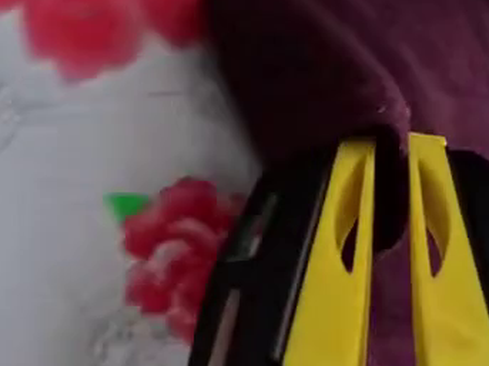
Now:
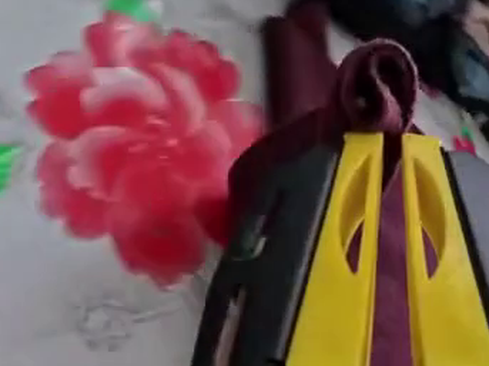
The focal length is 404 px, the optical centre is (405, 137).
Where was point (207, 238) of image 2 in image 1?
[151, 28]
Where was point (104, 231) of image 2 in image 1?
[15, 5]
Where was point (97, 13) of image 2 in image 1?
out of view
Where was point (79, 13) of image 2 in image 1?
out of view
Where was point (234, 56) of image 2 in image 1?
out of view
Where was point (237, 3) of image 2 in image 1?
out of view
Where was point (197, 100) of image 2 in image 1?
out of view
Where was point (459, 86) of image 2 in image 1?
out of view
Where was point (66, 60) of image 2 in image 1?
out of view
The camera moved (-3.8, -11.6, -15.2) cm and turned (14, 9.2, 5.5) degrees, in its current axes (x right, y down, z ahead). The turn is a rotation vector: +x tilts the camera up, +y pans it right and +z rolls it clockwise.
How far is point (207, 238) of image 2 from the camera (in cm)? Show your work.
In image 1: (151, 28)
Lens distortion: too large to triangulate
Estimated depth ~ 42.4 cm
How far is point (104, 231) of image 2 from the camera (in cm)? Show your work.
In image 1: (15, 5)
Lens distortion: too large to triangulate
Estimated depth ~ 32.9 cm
